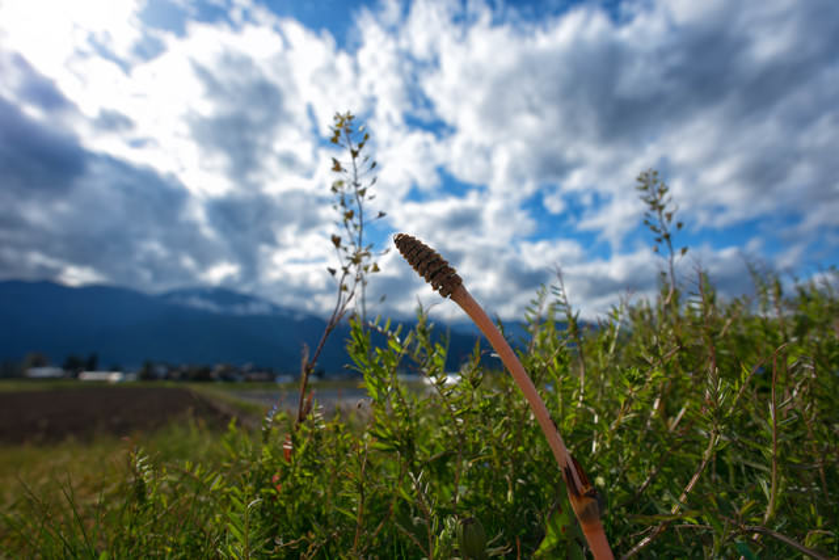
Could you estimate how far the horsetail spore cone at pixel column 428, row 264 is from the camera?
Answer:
approximately 16.2 cm
